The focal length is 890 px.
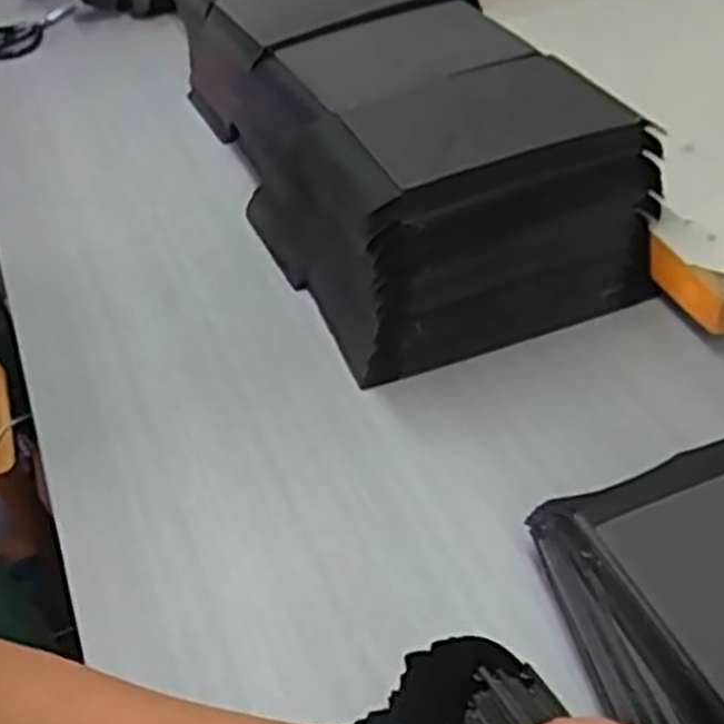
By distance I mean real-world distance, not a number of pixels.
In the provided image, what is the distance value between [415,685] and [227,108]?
2.581ft

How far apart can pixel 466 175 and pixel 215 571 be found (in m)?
0.361

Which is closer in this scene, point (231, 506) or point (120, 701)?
point (120, 701)

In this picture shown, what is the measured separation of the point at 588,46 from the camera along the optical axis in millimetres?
1376

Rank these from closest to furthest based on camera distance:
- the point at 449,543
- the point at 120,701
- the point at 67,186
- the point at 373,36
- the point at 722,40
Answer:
the point at 120,701, the point at 449,543, the point at 373,36, the point at 67,186, the point at 722,40

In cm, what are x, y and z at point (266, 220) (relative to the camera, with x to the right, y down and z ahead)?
(-10.1, -14.9, 94.7)

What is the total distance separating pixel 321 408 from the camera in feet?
2.516

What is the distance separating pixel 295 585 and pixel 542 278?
0.344 meters

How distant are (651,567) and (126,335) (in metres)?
0.541

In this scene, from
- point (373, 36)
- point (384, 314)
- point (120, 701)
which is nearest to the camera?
point (120, 701)

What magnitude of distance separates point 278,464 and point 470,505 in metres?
0.161

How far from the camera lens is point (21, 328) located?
87.3 cm

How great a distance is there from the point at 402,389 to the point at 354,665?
254 millimetres

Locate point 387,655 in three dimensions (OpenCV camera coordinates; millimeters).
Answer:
(17, 200, 600)

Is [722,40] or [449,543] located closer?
[449,543]

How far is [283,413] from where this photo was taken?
2.510 ft

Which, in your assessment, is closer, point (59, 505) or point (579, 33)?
point (59, 505)

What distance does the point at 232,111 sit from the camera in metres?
1.025

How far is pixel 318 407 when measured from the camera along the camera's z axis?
0.769 meters

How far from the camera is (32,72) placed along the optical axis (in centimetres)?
129.4

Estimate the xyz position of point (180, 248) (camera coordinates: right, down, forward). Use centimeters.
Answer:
(-19.0, -11.9, 93.8)

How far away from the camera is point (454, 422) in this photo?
2.453 feet

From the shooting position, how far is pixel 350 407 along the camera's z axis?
2.514ft
